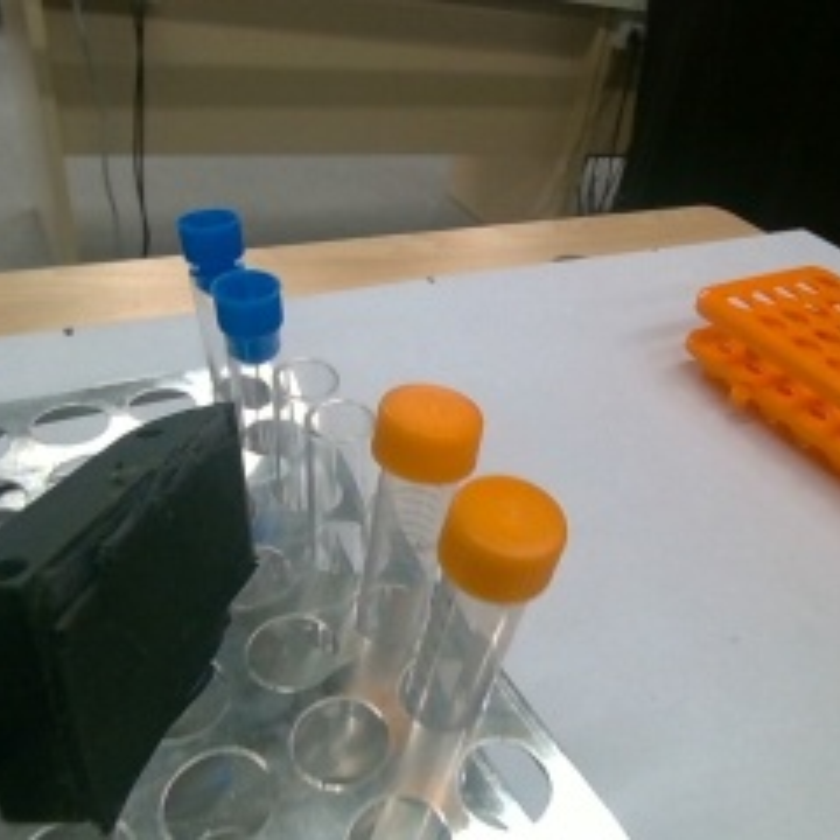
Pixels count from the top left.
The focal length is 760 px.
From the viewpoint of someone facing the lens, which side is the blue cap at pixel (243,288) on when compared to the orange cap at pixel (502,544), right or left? right
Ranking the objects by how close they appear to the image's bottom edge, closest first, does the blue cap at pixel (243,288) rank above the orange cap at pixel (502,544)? no
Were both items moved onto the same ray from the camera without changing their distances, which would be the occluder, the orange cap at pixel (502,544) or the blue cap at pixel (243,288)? the orange cap
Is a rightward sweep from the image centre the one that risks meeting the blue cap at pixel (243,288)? no
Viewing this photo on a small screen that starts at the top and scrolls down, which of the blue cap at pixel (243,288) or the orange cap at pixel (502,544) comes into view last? the orange cap
